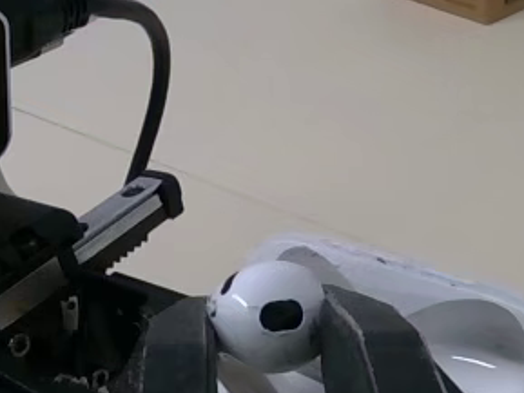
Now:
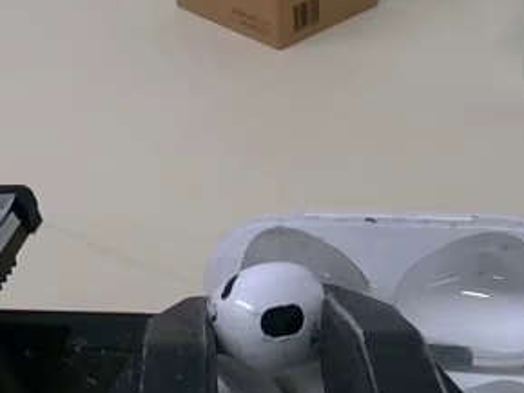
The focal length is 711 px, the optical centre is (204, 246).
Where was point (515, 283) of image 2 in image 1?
moved
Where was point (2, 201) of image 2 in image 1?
moved
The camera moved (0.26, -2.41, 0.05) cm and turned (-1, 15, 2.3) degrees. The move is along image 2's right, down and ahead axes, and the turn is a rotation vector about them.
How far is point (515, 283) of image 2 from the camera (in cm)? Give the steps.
Match in image 1: it moved, so can't triangulate
Depth by eye ~ 9.7 cm
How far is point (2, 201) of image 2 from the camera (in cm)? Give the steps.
Match in image 1: it moved, so can't triangulate
Depth by eye ~ 16.0 cm
